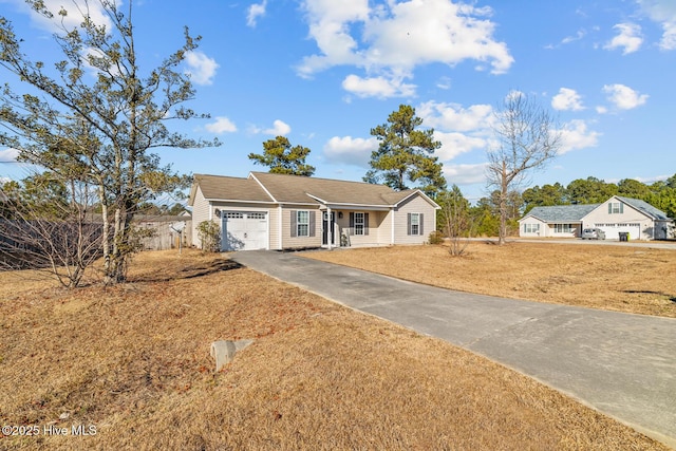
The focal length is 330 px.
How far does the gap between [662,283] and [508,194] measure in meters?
19.2

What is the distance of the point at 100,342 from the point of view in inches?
196

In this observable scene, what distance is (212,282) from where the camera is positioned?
8914mm

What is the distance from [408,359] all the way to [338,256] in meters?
11.4

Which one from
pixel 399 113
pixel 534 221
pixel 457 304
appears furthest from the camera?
pixel 534 221

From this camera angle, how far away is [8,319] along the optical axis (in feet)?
19.0

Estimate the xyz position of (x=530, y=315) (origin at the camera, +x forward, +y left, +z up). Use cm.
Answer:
(609, -358, -167)

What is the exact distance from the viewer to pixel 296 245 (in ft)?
59.1

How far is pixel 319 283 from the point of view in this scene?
29.2 feet

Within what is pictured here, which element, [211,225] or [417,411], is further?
[211,225]

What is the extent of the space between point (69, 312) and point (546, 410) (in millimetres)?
7651

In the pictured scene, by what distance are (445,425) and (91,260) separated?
8.04 m

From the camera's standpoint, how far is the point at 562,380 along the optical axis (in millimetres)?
3615

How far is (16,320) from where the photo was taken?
5.73 meters

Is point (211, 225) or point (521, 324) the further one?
point (211, 225)

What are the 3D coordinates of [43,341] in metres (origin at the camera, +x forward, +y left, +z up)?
(4.97, 4.46, -1.76)

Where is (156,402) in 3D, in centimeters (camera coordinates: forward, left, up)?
(338, 187, -183)

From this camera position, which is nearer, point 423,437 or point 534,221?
point 423,437

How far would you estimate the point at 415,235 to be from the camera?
74.4 ft

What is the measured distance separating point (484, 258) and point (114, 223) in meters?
15.5

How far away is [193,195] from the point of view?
19.2m

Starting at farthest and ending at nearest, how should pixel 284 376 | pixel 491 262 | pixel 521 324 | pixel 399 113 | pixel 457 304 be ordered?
pixel 399 113 > pixel 491 262 > pixel 457 304 > pixel 521 324 > pixel 284 376

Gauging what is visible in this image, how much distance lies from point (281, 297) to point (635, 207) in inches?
1804
